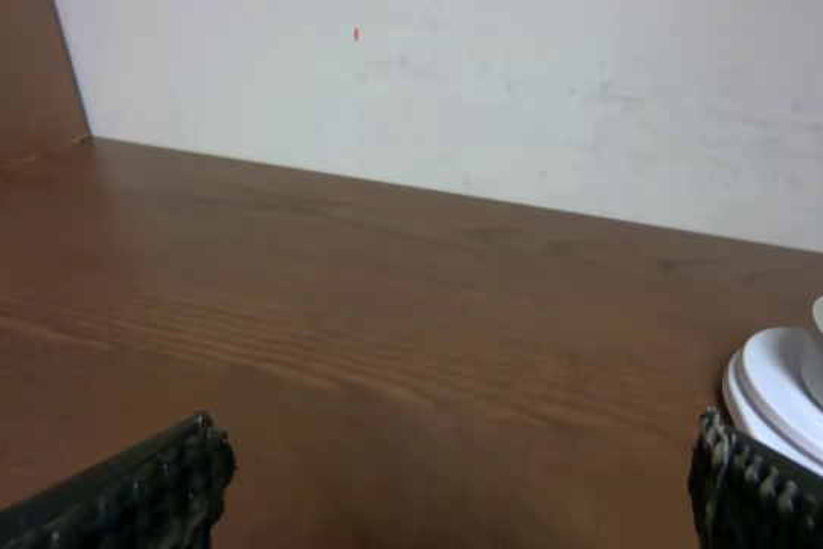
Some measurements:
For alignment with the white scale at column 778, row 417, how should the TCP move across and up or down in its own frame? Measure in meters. It's 0.187 meters to the right and 0.133 meters down in the gripper's frame.
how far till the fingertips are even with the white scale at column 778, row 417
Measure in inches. Approx. 6.1 inches.
